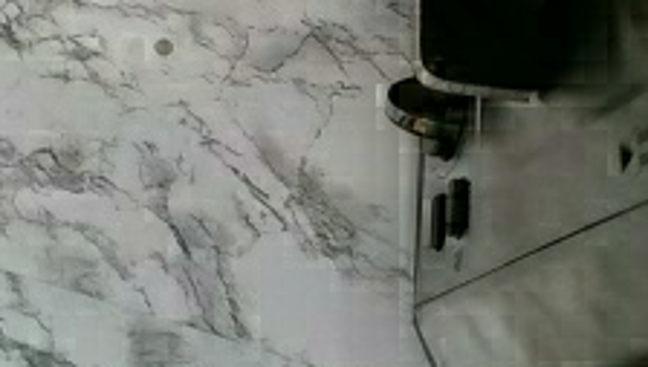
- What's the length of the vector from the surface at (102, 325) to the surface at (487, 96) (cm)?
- 13.8 cm or so.
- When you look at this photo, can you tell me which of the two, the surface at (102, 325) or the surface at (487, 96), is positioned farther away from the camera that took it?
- My answer is the surface at (102, 325).
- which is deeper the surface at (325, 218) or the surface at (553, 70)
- The surface at (325, 218) is deeper.
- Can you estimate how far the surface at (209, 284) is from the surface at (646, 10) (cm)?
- Estimated: 16.4 cm.
